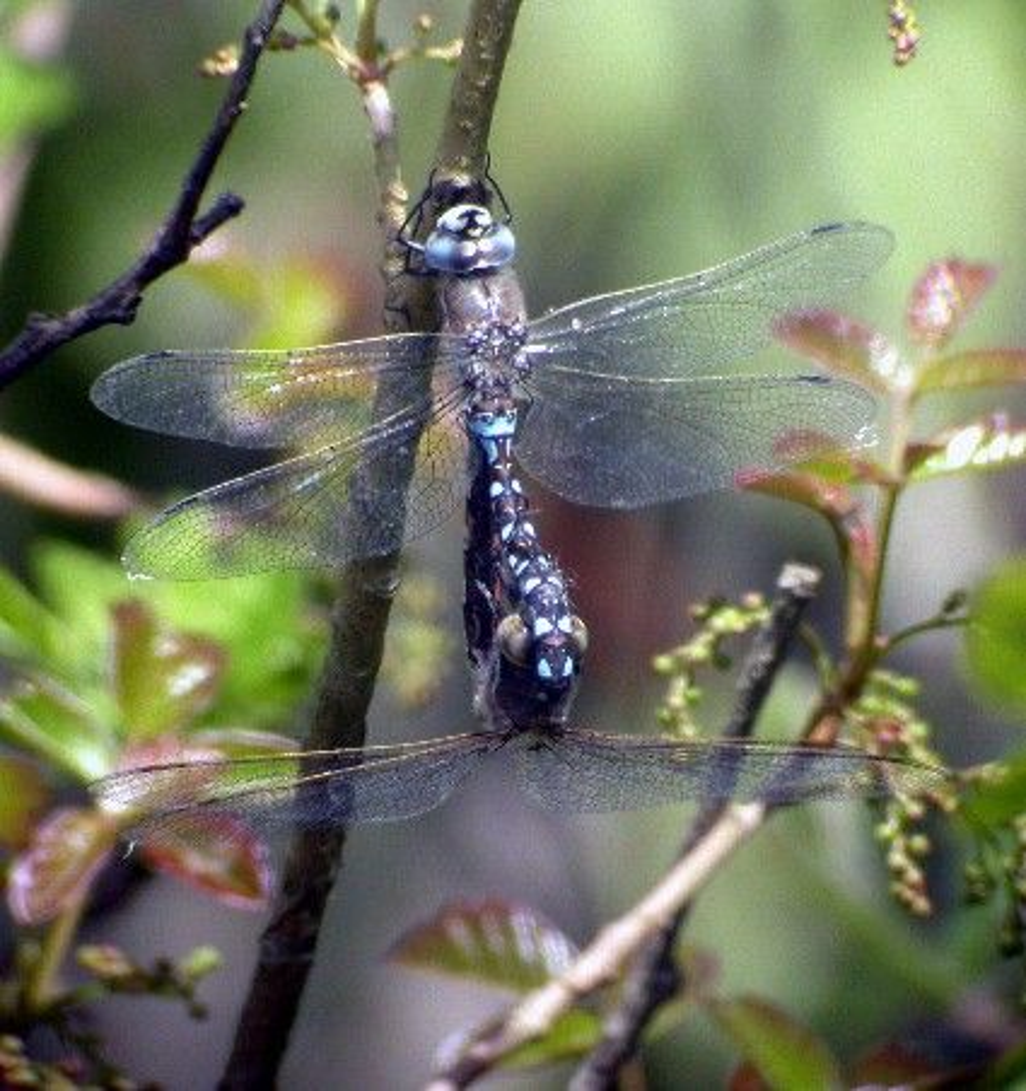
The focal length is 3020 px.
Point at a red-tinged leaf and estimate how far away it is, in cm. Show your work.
Location: (488, 944)
Endpoints: (399, 940), (575, 952)
Size in pixels = √((575 − 399)² + (952 − 940)²) = 176 px
True size ≈ 2.2 cm
Distance from the camera = focal length × true size ÷ size in pixels = 3020 × 2.2 ÷ 176 = 37.8 cm
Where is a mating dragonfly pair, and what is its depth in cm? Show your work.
Location: (493, 411)
Endpoints: (102, 780), (884, 259)
Size in pixels = √((884 − 102)² + (780 − 259)²) = 940 px
True size ≈ 10.9 cm
Distance from the camera = focal length × true size ÷ size in pixels = 3020 × 10.9 ÷ 940 = 35.0 cm
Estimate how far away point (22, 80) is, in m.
0.425
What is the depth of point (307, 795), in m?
0.322
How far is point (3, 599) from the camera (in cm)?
37.6
